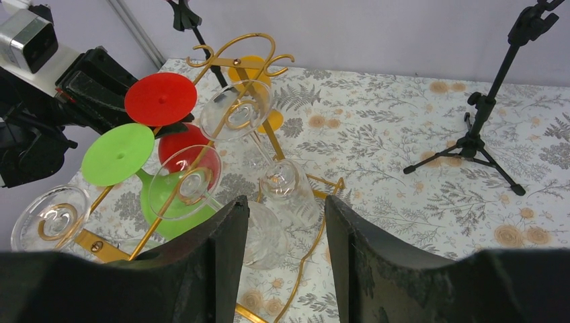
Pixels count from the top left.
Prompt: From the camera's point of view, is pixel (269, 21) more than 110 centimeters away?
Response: no

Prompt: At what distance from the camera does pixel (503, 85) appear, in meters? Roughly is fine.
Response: It's 0.63 meters away.

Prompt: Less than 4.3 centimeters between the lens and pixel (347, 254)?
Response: no

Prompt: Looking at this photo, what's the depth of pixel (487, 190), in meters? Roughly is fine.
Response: Looks like 0.52 meters.

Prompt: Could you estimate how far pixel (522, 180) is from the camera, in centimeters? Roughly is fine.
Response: Somewhere near 51 centimeters.

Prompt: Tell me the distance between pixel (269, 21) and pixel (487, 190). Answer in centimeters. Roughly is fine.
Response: The distance is about 61 centimeters.

